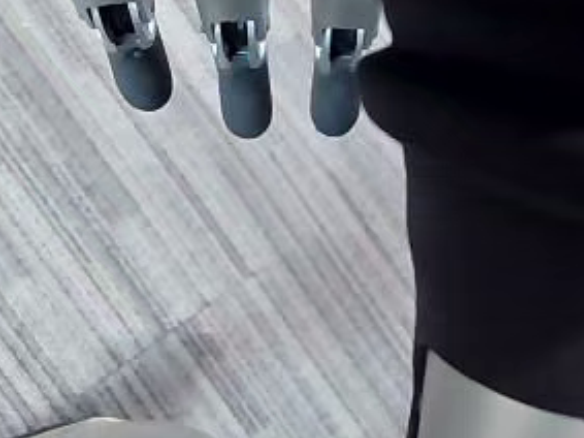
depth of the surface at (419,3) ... 2.5 inches.
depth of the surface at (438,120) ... 2.5 inches.
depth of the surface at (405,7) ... 2.6 inches.
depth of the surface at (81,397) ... 20.1 inches.
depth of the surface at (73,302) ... 20.7 inches.
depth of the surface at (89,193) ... 21.6 inches.
